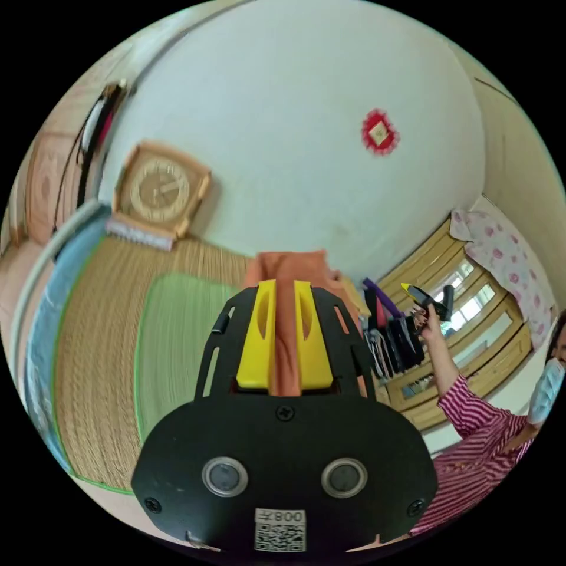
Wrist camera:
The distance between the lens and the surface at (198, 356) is 34.5 centimeters.
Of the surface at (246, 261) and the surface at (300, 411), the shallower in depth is the surface at (300, 411).
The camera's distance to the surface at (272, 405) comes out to 4.9 centimeters.
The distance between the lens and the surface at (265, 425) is 4.3 centimeters.
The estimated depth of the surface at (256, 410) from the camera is 4.8 centimeters.
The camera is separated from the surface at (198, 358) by 34.2 centimeters.
